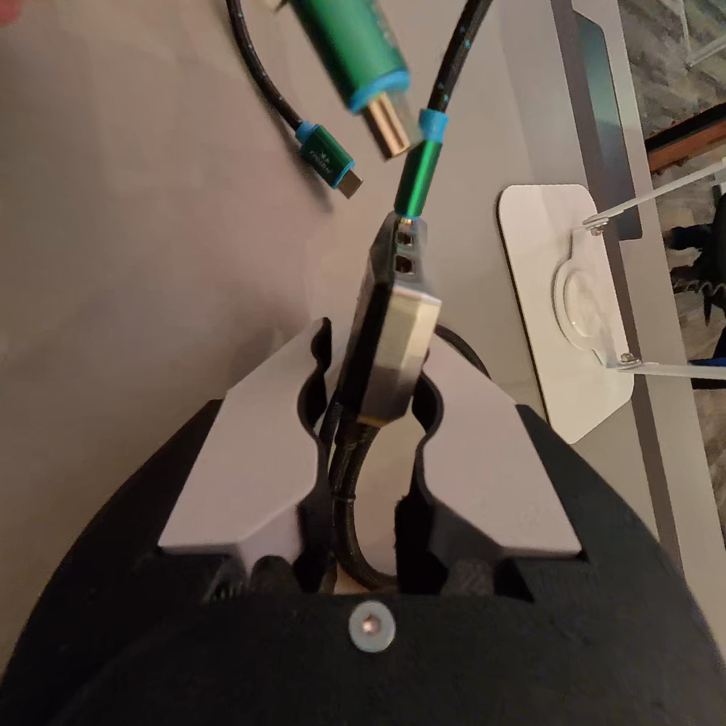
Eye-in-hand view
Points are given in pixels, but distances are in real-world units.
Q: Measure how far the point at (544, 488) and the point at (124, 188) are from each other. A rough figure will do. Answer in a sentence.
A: Measured point to point, the point at (544, 488) and the point at (124, 188) are 8 inches apart.
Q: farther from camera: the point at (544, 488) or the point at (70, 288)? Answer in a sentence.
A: From the camera's viewpoint, the farther of the point at (544, 488) and the point at (70, 288) is the point at (70, 288).
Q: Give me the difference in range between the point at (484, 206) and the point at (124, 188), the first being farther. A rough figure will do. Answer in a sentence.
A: The extra depth of the point at (484, 206) over the point at (124, 188) is 5 inches.
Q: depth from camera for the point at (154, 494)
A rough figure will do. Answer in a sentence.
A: From the lens, the point at (154, 494) is about 3 inches away.
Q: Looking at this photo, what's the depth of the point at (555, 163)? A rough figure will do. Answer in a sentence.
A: The camera sees the point at (555, 163) at a depth of 14 inches.
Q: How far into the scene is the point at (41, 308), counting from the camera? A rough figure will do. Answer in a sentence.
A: The camera is separated from the point at (41, 308) by 6 inches.
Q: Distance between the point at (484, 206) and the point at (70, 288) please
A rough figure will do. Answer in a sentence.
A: The point at (484, 206) and the point at (70, 288) sit about 11 inches from each other.
